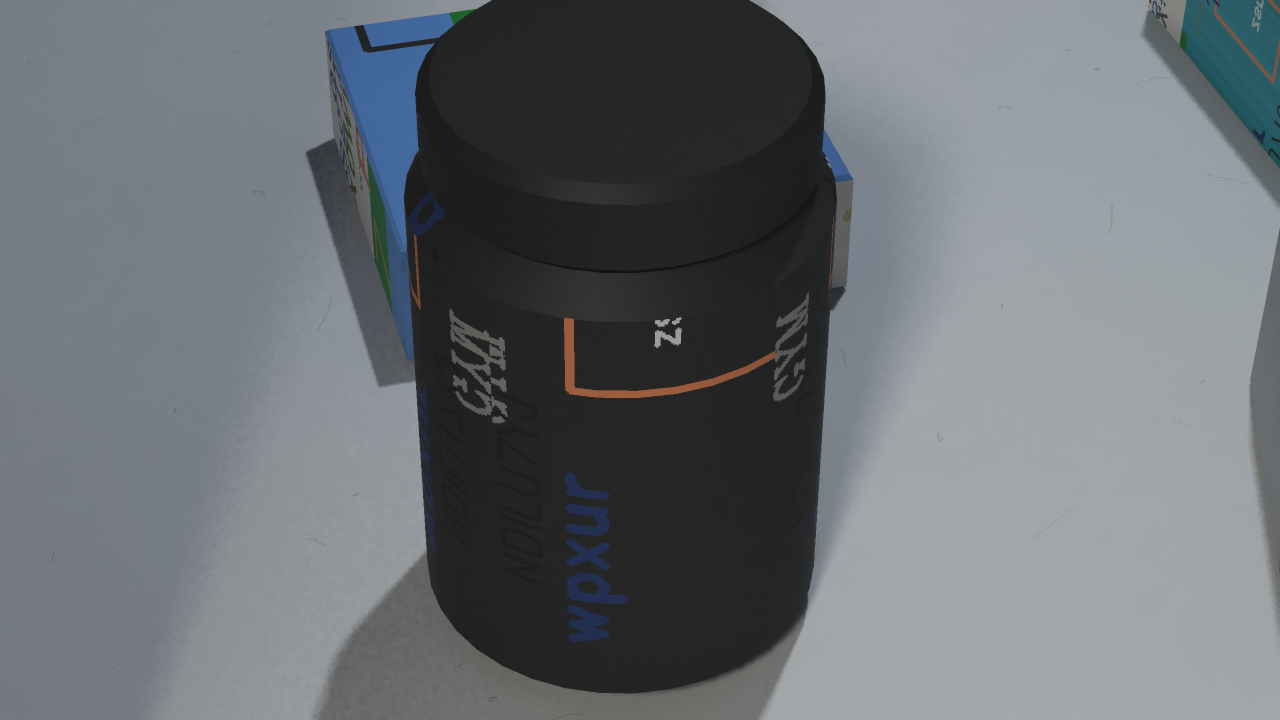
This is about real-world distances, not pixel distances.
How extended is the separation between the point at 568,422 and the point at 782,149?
0.163 ft

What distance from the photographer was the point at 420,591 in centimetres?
43.5

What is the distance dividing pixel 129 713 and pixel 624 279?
0.374 feet

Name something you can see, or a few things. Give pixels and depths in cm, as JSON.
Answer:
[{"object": "jar", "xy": [620, 333], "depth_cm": 36.4}]

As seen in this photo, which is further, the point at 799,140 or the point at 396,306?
the point at 396,306

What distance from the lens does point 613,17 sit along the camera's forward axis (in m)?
0.39

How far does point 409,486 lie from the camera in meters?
0.46

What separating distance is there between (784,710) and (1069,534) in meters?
0.06

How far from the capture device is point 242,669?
1.381ft

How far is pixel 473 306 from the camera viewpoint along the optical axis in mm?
370

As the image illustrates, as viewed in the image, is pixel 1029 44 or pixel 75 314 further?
pixel 1029 44

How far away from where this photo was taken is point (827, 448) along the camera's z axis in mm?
463

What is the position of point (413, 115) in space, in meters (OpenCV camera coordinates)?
(-0.042, -0.046, 0.496)

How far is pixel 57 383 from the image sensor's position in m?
0.48

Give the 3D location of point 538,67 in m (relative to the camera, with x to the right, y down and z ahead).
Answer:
(-0.014, -0.041, 0.375)

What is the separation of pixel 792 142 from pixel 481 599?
92 millimetres

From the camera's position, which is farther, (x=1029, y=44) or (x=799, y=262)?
(x=1029, y=44)

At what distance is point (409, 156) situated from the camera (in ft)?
1.59
